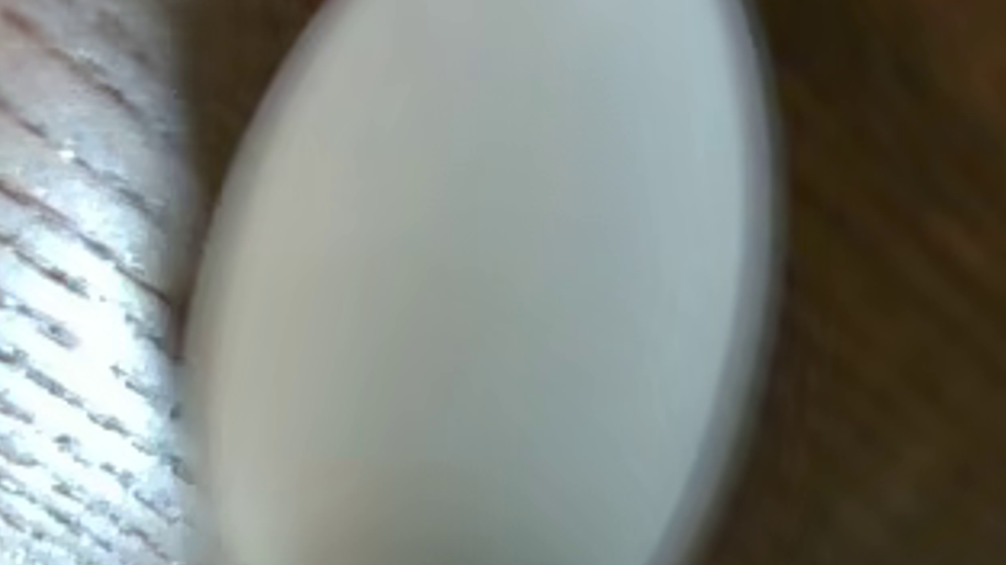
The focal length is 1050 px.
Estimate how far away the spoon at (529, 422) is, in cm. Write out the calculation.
True span ≈ 4.1 cm
Edges: (194, 422), (737, 422)
Span in the image = 737 - 194 = 543 px
Depth = focal length × true span / span in the image = 1050 × 4.1 / 543 = 7.9 cm
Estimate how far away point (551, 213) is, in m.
0.070
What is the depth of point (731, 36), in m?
0.064
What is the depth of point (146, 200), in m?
0.071
